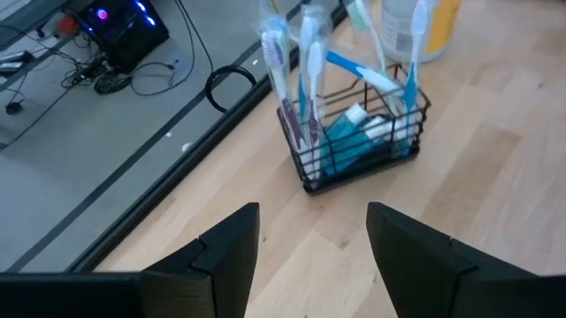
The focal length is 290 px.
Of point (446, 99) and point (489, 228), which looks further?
point (446, 99)

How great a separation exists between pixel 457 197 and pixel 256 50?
1.791m

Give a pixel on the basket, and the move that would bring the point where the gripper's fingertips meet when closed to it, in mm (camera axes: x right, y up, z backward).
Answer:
[358, 150], offset (77, 33, -231)

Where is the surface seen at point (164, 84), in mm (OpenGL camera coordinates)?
(-820, 529, -1943)

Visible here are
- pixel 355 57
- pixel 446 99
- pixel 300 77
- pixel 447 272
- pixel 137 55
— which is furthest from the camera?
pixel 137 55

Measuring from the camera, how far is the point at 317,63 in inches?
10.63

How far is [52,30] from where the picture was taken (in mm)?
2158

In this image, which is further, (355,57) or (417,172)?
(355,57)

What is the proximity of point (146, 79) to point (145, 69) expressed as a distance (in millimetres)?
111

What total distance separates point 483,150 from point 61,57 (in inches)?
121.19

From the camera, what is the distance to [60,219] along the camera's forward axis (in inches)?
61.60

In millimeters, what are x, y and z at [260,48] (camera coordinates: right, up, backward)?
(-166, 759, -1904)

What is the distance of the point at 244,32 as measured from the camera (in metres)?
2.036

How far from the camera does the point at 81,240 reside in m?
1.457

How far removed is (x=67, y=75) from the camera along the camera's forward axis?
90.57 inches

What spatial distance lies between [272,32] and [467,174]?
280mm

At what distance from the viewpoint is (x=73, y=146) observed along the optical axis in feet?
6.059

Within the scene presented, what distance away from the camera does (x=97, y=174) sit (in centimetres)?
166.7
